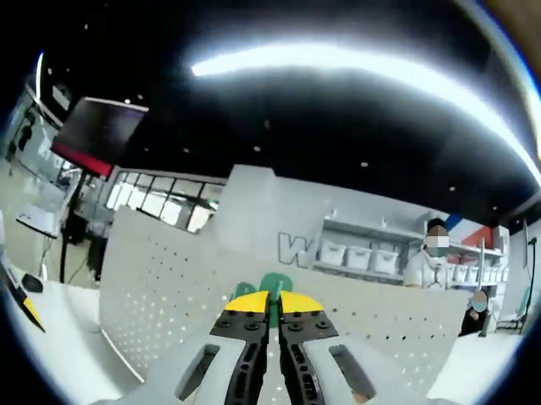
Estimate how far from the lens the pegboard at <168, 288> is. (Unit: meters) about 0.22 meters
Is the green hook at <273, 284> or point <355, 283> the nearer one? the green hook at <273, 284>
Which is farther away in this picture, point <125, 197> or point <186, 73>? point <125, 197>
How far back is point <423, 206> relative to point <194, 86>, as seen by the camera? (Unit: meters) about 0.56 meters
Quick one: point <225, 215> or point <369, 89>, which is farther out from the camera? point <225, 215>
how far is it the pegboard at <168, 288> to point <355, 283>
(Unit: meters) about 0.26 meters
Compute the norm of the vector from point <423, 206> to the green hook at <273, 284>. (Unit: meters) about 3.47 meters
